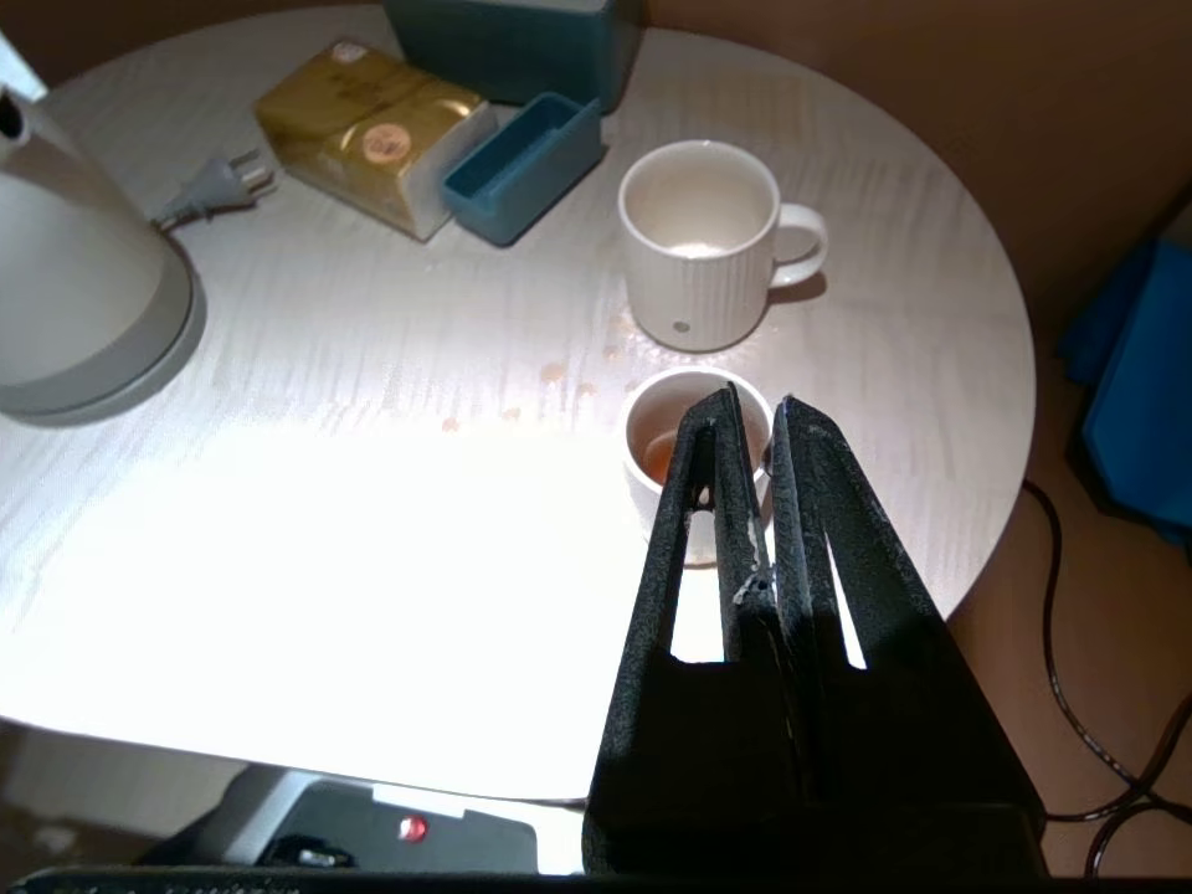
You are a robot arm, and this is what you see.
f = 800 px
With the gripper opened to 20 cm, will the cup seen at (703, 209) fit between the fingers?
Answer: yep
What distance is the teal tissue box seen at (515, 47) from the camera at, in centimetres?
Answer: 58.3 cm
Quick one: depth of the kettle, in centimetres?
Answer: 42.3 cm
